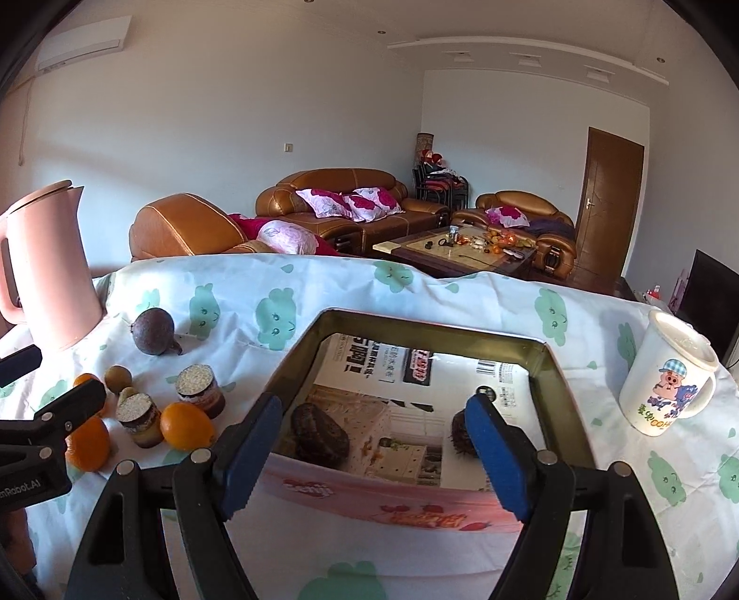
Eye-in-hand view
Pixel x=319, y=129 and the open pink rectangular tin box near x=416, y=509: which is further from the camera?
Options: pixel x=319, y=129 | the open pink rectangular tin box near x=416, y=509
pixel x=319, y=129
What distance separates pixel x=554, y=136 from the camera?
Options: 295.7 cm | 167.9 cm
295.7 cm
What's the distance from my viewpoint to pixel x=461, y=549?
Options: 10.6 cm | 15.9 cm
10.6 cm
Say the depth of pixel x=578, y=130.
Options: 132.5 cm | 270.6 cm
270.6 cm
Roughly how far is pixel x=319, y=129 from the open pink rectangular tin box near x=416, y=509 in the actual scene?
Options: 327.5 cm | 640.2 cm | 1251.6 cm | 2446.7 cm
327.5 cm
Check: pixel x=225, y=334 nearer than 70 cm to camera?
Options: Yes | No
Yes
